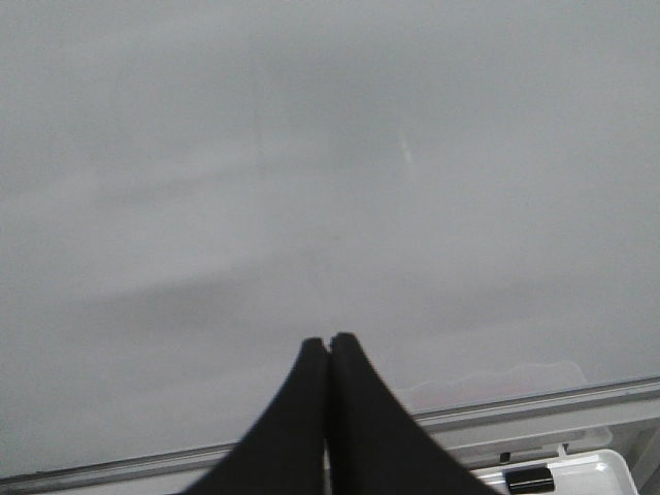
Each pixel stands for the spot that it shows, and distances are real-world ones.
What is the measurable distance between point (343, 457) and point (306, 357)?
0.087ft

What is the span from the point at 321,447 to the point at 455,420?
286mm

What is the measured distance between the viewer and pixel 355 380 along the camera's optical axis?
0.302 ft

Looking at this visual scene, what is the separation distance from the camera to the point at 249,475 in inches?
2.54

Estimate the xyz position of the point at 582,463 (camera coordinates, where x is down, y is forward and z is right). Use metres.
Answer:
(0.171, 0.385, 0.187)

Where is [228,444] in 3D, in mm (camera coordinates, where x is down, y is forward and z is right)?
(126, 308, -64)

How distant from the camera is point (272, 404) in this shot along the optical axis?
8.3 centimetres

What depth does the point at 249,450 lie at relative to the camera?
7.2 centimetres

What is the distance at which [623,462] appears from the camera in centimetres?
38.6

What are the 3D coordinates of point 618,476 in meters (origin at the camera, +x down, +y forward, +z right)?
(0.184, 0.389, 0.217)

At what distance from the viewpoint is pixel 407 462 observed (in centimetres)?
6.8

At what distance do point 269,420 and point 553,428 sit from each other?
1.116 ft

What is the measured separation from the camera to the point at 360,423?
0.079m

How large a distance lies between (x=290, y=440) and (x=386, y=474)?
1.6cm

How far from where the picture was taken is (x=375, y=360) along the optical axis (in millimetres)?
311

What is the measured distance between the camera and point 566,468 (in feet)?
1.261
